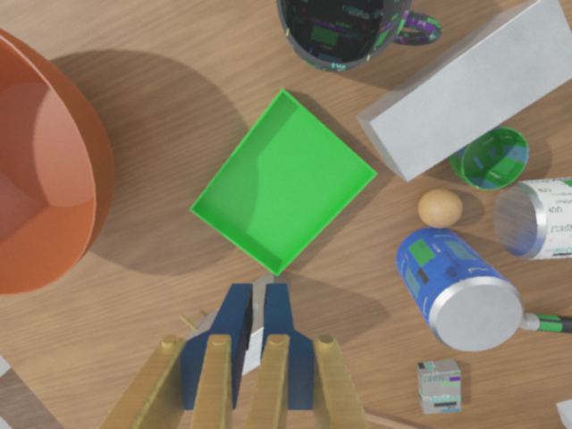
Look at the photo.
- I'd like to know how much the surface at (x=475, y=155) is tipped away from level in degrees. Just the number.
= 0
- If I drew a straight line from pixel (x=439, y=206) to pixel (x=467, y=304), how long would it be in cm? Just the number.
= 9.3
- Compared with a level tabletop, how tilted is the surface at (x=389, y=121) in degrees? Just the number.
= 0
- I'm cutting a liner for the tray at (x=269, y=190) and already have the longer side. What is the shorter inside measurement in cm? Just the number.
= 11.6
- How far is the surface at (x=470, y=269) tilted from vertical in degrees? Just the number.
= 0
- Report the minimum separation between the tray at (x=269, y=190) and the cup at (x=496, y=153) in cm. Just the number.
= 7.0
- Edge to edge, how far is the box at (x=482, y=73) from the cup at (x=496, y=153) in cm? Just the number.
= 1.0
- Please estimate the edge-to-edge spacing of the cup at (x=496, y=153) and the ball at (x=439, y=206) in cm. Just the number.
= 1.4
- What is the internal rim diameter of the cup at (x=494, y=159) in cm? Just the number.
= 5.3
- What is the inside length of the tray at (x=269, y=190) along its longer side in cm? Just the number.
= 15.0
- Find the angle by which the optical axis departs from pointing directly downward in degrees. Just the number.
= 21
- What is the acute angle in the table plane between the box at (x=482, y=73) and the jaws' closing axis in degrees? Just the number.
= 37
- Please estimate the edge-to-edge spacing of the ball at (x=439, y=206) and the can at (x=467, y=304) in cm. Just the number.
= 0.7
